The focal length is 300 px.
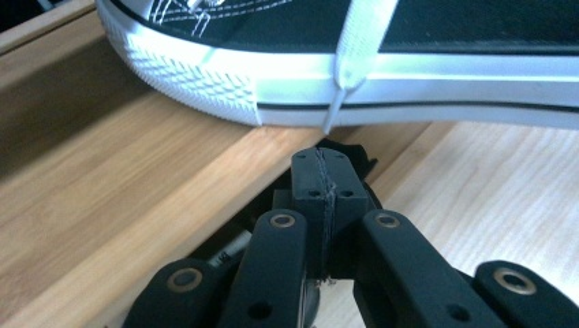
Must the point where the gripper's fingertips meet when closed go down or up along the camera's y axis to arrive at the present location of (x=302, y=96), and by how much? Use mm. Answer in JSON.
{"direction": "up", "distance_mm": 33}

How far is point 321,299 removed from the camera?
0.259 meters

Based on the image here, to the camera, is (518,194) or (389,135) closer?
(518,194)

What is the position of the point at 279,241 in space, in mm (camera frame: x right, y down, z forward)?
(-2, 17, 64)

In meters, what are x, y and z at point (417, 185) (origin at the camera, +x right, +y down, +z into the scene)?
(0.133, 0.022, 0.309)

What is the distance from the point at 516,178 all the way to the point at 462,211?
0.072 m

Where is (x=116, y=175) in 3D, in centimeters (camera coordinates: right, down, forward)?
(-7.3, 0.5, 12.5)

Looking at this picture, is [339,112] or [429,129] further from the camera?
[429,129]

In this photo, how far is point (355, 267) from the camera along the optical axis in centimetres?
7.8

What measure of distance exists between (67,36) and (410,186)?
0.315 m

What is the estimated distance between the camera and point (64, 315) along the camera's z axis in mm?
94

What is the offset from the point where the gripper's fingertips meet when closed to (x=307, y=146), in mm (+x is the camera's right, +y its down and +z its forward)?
(-2, -14, 4)

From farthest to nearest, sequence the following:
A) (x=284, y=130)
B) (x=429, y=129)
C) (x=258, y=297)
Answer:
(x=429, y=129) → (x=284, y=130) → (x=258, y=297)

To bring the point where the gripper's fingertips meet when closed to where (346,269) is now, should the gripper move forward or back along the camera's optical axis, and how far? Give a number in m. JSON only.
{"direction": "back", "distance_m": 0.032}

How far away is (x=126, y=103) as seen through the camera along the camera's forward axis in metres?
0.151

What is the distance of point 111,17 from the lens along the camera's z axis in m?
0.132

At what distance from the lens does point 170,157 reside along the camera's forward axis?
126mm

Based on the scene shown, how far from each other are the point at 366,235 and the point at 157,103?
12.5 centimetres

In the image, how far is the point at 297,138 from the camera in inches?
4.78

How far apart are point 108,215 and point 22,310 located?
0.123ft

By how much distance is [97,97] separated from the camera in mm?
156

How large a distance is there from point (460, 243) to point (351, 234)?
244 millimetres

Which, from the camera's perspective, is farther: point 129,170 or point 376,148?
point 376,148

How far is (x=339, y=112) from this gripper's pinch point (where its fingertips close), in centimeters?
2.9

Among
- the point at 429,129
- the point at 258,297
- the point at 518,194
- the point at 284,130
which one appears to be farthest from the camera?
the point at 429,129

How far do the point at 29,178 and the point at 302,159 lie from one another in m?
0.125

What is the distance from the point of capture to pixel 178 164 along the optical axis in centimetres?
12.3
